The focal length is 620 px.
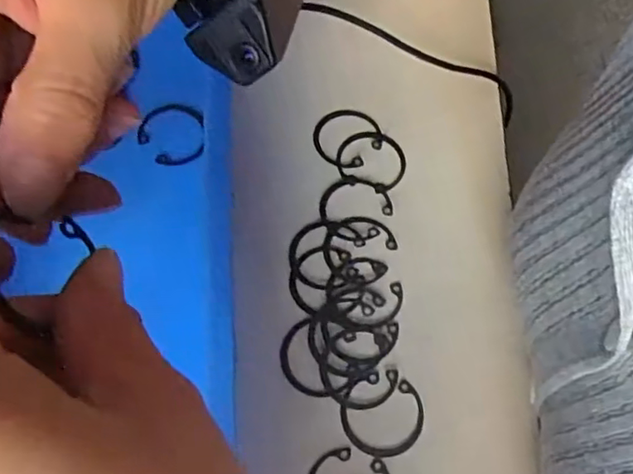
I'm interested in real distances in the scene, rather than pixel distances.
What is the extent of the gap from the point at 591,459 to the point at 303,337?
0.416ft

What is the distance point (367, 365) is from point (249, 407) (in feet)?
0.182

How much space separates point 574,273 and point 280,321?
13.0 centimetres

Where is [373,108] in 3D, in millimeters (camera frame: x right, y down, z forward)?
(31, -71, 339)

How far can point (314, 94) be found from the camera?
1.072 ft

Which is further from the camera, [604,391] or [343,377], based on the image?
[343,377]

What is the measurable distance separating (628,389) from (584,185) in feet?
0.250

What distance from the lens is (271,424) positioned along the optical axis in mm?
267

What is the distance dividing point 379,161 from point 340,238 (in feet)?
0.164

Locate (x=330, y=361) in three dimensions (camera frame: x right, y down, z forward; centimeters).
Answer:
(0.7, 5.6, 27.7)

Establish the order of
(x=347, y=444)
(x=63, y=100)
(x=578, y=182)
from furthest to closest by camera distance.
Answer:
(x=347, y=444), (x=578, y=182), (x=63, y=100)

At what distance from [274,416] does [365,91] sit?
0.178 meters

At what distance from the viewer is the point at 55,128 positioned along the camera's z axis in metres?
0.148

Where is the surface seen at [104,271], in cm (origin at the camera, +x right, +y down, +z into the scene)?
(-5.6, 0.9, 16.4)

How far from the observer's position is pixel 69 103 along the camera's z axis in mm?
147

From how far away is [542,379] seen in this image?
246mm

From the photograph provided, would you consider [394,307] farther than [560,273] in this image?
Yes

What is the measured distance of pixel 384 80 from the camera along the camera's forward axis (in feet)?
1.129

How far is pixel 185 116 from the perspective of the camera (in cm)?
32.5

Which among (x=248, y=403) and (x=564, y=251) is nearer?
(x=564, y=251)

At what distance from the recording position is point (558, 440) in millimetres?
230

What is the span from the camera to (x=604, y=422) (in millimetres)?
207

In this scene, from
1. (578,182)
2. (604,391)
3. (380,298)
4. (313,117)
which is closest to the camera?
(604,391)
